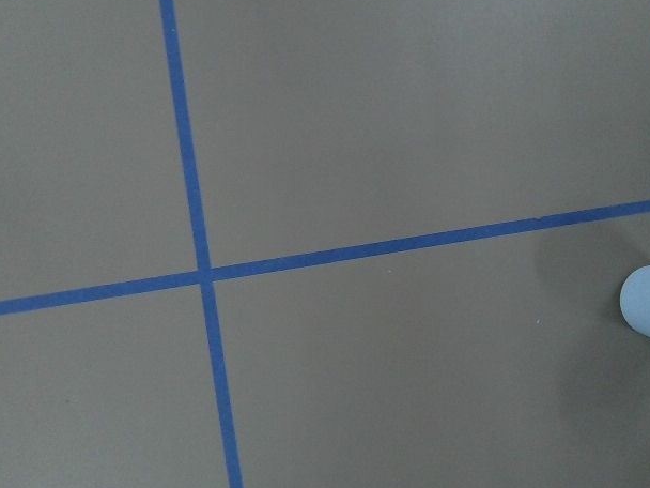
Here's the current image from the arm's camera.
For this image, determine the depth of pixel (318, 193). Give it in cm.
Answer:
37.8 centimeters
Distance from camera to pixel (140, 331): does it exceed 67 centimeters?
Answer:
nope
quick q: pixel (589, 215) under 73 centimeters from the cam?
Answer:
yep
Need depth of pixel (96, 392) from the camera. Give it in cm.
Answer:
36.0 centimeters
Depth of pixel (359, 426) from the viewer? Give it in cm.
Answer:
38.4 centimeters
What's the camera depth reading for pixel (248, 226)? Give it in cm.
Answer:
37.1 centimeters
